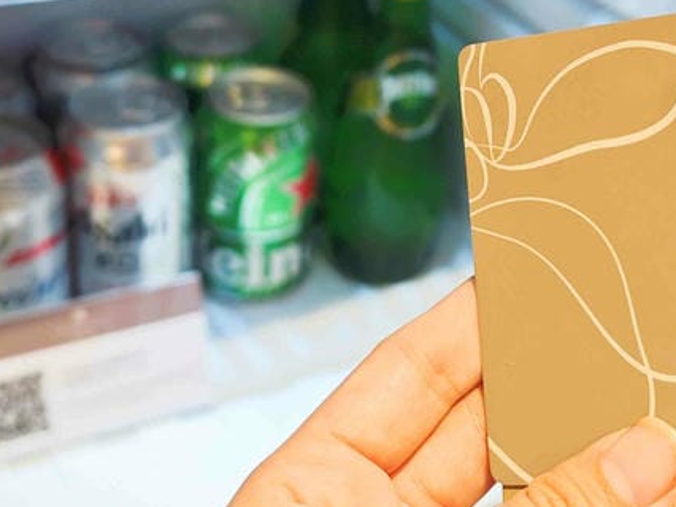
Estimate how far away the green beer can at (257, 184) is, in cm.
72.4
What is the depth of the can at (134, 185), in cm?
70.5
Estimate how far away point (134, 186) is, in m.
0.672
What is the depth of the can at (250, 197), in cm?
72.4
